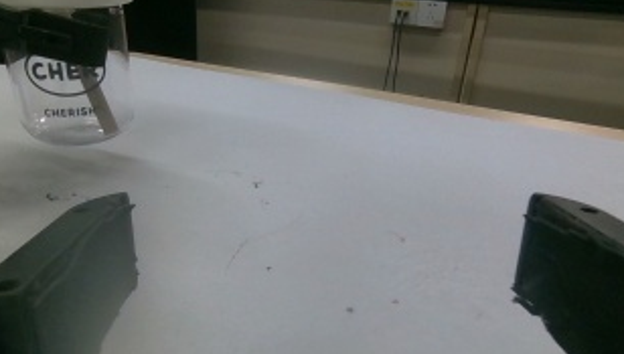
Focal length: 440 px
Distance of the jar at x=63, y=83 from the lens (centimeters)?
25cm

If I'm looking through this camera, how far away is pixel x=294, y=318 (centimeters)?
19cm

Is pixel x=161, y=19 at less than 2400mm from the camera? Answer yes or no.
yes

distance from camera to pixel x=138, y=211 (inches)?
10in

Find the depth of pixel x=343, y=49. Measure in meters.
1.56m

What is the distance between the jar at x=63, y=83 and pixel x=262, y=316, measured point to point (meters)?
0.18m

